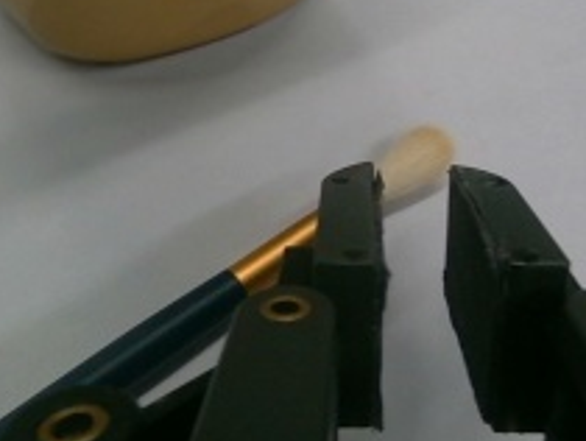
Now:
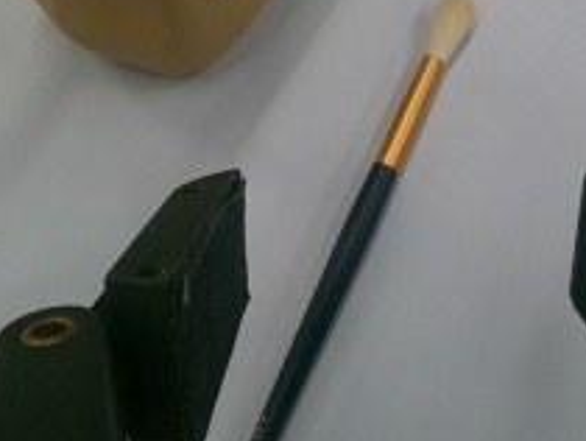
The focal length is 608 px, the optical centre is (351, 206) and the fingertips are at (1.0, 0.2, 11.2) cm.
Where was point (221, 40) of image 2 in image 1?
[129, 35]
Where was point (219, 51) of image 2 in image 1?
[125, 55]
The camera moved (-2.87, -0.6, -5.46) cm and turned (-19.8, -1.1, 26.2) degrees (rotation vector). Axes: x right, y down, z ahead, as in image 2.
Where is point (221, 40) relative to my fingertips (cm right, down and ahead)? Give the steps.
Match in image 1: (129, 35)
Lens distortion: small
Corrected for the turn = (129, 35) rotated by (19.8, 1.1, -26.2) degrees = (1, -76)
Shift in x = 1 − 221 = -220 px
Pixels from centre = 1 − 351 = -350 px
Depth = (focal length × move right − pixels from centre × move ahead) ÷ shift = (608 × (-2.87) − (-350) × (-5.46)) ÷ (-220) = (-1744.96 − 1911) ÷ (-220) = -3655.96 ÷ (-220) = 16.6 cm
Right of the camera = (x − centre x) × depth ÷ focal length = (221 − 351) × 16.6 ÷ 608 = -3.5 cm
Down from the camera = (y − centre y) × depth ÷ focal length = (40 − 206) × 16.6 ÷ 608 = -4.5 cm
From the fingertips = (right, down, depth) − fingertips = (-3.5, -4.5, 16.6) − (1.0, 0.2, 11.2) = (-4.5, -4.7, 5.4) cm
Is that point where the fingertips would close? no
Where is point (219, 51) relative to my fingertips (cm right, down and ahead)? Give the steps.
Match in image 1: (125, 55)
Lens distortion: small
Corrected for the turn = (125, 55) rotated by (19.8, 1.1, -26.2) degrees = (12, -52)
Shift in x = 12 − 219 = -207 px
Pixels from centre = 12 − 351 = -339 px
Depth = (focal length × move right − pixels from centre × move ahead) ÷ shift = (608 × (-2.87) − (-339) × (-5.46)) ÷ (-207) = (-1744.96 − 1850.94) ÷ (-207) = -3595.9 ÷ (-207) = 17.4 cm
Right of the camera = (x − centre x) × depth ÷ focal length = (219 − 351) × 17.4 ÷ 608 = -3.8 cm
Down from the camera = (y − centre y) × depth ÷ focal length = (51 − 206) × 17.4 ÷ 608 = -4.4 cm
From the fingertips = (right, down, depth) − fingertips = (-3.8, -4.4, 17.4) − (1.0, 0.2, 11.2) = (-4.8, -4.6, 6.2) cm
Is that point where the fingertips would close? no
